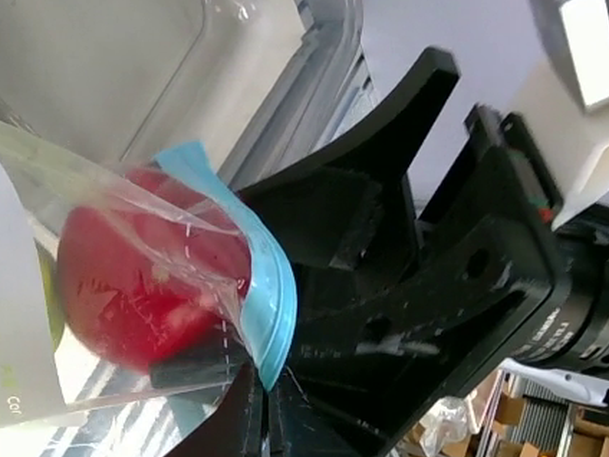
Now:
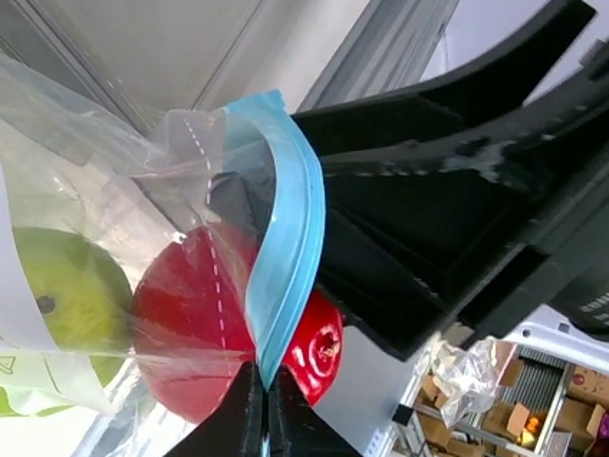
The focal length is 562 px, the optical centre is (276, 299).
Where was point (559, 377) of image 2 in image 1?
[565, 413]
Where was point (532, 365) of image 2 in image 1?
[537, 403]
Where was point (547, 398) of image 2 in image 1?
[556, 435]
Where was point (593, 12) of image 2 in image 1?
moved
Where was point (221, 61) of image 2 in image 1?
[144, 120]
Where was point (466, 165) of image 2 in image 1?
moved
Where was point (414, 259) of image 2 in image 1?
moved
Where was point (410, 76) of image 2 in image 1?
[339, 125]
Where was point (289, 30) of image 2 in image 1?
[208, 91]
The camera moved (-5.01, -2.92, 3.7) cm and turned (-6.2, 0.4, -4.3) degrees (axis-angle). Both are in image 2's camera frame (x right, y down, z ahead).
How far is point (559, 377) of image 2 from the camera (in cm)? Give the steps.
Same point in image 1: (565, 413)
Lens distortion: small
Corrected for the turn = (565, 413) rotated by (6.2, -0.4, 4.3) degrees = (548, 371)
Disparity in x = 548 - 559 = -11 px
Pixels from centre = 548 - 276 = 272 px
Depth = (focal length * move right - pixels from centre * move ahead) / disparity = (562 * (-5.01) - 272 * 3.7) / (-11) = (-2815.62 - 1006.4) / (-11) = -3822.02 / (-11) = 347.5 cm
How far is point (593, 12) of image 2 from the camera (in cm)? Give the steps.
Same point in image 1: it moved, so can't triangulate
Estimated depth ~ 17.2 cm
